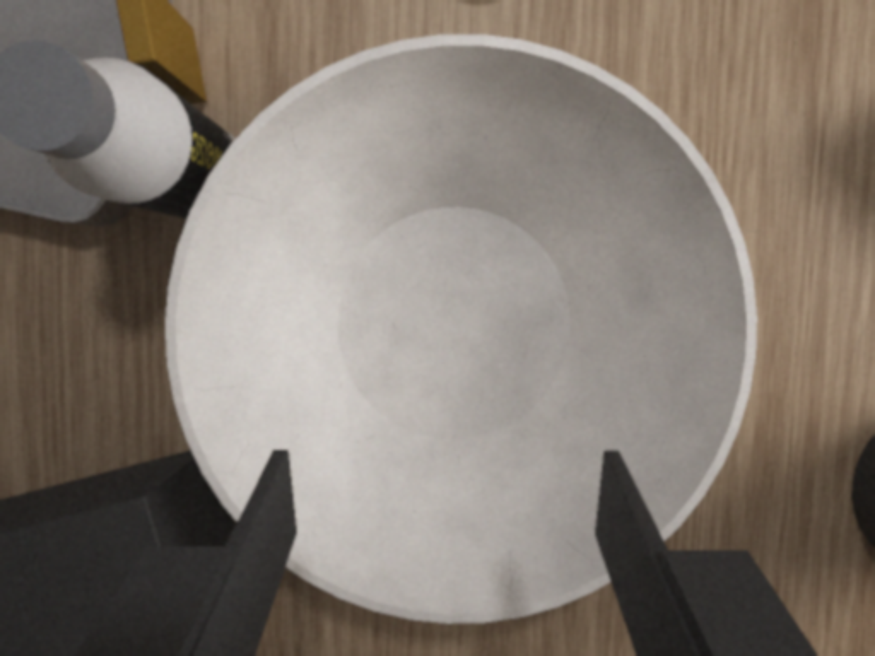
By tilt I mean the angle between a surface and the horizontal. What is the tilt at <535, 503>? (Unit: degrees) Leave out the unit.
55
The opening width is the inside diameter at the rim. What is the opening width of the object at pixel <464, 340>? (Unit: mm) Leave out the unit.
211
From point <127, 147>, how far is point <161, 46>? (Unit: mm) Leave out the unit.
74
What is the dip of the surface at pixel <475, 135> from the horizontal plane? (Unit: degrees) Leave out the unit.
55
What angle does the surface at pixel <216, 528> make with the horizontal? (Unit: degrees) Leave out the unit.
90
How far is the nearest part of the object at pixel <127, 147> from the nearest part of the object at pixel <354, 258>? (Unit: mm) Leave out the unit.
11
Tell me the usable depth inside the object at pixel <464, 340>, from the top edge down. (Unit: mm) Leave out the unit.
75
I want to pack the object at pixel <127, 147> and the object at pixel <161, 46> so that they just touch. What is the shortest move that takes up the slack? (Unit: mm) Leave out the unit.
8
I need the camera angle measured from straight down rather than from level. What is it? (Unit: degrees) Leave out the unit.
5
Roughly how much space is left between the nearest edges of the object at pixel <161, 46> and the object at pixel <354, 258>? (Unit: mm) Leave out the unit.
54
